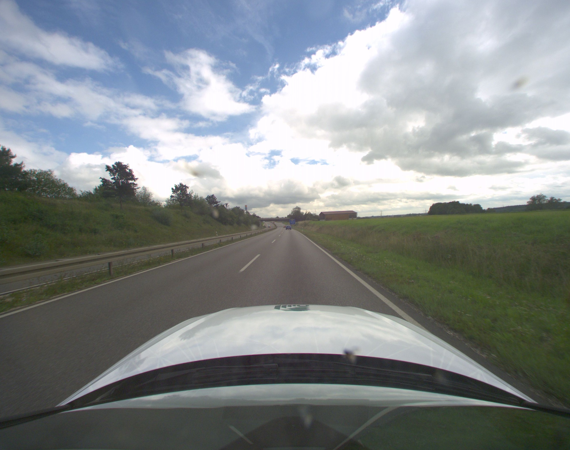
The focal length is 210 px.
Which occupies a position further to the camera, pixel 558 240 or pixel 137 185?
pixel 137 185

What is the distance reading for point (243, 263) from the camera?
8692 millimetres

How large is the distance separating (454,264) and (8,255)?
2644cm

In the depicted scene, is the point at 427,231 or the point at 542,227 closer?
the point at 542,227

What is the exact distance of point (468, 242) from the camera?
27.0 feet

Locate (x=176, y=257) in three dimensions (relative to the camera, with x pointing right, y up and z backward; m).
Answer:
(-5.77, -1.70, -10.90)

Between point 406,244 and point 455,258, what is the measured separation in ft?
11.7

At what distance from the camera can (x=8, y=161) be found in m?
27.6

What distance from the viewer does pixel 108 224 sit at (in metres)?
26.7

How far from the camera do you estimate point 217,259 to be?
9.95m

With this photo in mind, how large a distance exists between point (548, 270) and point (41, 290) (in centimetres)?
1308

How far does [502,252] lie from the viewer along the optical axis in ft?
21.7

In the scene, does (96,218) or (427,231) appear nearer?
(427,231)

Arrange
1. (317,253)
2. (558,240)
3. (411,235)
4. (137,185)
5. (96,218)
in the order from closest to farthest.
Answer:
(558,240) < (317,253) < (411,235) < (96,218) < (137,185)

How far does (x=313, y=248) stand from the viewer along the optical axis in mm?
13513

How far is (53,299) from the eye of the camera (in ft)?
16.0

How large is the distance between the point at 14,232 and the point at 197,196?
64.7 metres

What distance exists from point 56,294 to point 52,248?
1843 centimetres

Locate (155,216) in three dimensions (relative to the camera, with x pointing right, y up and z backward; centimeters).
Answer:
(-2399, 124, -3837)

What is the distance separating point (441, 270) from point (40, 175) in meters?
47.8

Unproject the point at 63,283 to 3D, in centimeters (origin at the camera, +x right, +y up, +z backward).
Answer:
(-653, -171, -617)

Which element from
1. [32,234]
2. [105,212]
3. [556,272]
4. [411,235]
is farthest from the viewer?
[105,212]

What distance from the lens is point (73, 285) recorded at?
586 centimetres
